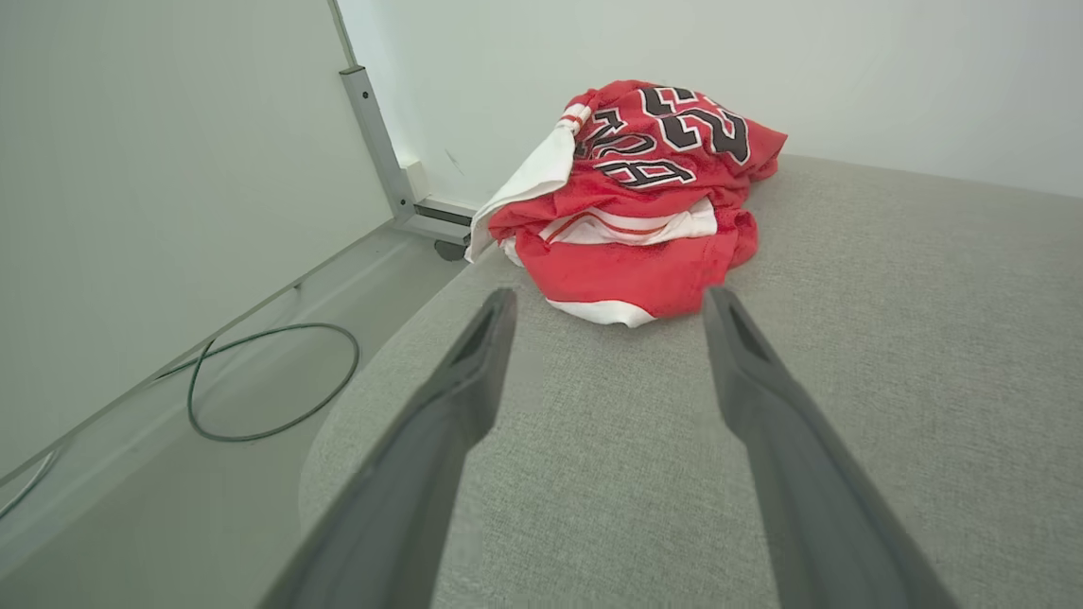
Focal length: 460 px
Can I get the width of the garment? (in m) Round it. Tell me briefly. Roughly 0.18 metres.
